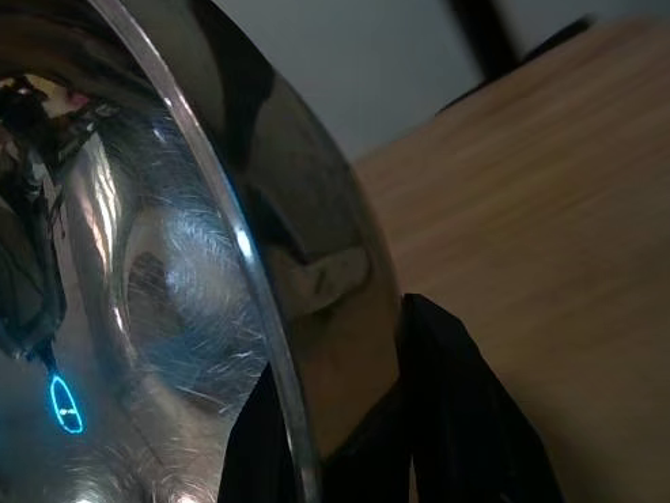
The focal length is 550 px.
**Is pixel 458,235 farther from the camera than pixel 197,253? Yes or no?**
yes

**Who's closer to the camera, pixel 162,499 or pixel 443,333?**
pixel 443,333

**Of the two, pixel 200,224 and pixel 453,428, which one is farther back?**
pixel 200,224

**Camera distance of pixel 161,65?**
0.060m

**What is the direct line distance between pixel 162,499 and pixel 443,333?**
0.112m

